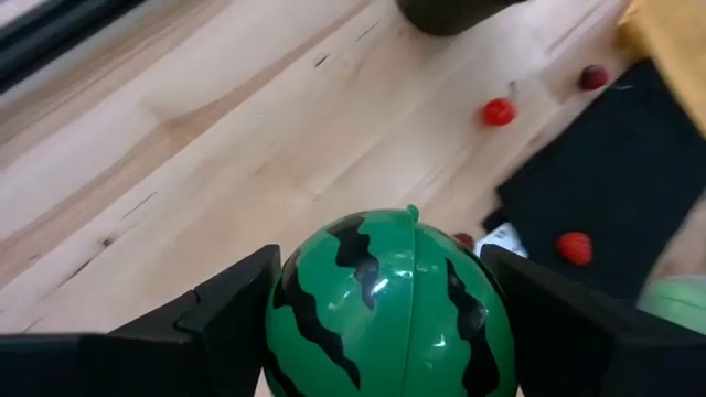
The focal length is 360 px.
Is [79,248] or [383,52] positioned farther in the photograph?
[383,52]

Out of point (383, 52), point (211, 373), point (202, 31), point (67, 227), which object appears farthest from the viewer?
point (383, 52)

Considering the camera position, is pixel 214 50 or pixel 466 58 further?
pixel 466 58

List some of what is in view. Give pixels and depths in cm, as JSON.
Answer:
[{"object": "toy watermelon", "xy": [386, 309], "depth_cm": 7.0}, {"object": "ball", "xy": [298, 320], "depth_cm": 7.4}]

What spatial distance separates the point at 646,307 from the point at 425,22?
32.2cm

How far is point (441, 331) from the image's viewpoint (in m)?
0.071

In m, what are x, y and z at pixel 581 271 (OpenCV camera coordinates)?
(0.201, 0.062, 0.314)

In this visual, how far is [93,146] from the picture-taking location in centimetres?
23.6

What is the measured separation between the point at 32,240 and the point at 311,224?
17.8 centimetres

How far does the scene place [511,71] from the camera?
32.3 cm

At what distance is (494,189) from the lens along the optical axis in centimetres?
31.0

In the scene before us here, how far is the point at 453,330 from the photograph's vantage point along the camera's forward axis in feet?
0.234

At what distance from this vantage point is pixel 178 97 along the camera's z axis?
251mm

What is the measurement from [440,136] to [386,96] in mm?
56

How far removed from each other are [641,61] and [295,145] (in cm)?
35.0

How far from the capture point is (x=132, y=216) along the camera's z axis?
9.43 inches

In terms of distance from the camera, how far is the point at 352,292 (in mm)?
72

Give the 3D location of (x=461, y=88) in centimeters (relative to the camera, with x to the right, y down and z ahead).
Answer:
(9.2, -9.8, 30.9)
